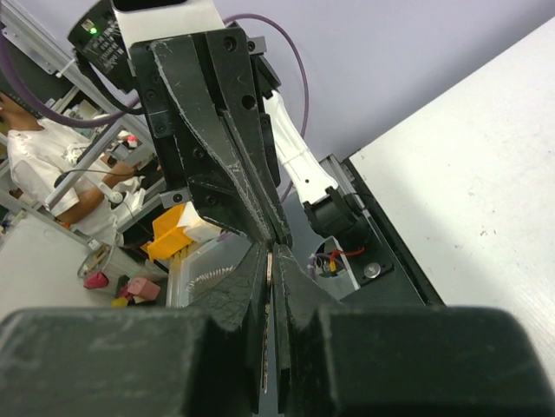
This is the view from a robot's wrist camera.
Question: Is the gap between the camera and the person @ (43, 148) smaller than 62cm? Write 1 for yes and 0 for no.
Answer: 0

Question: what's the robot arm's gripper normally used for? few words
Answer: gripping and holding objects

Question: Compute the depth of the surface at (130, 199) in camera coordinates.
Answer: 147cm

Question: Checking: how far is the spot @ (169, 234) from my camera right now?
Answer: 101cm

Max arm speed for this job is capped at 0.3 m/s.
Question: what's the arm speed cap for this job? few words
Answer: 0.3 m/s

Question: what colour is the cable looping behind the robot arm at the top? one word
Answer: Purple

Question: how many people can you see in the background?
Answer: There is one person visible.

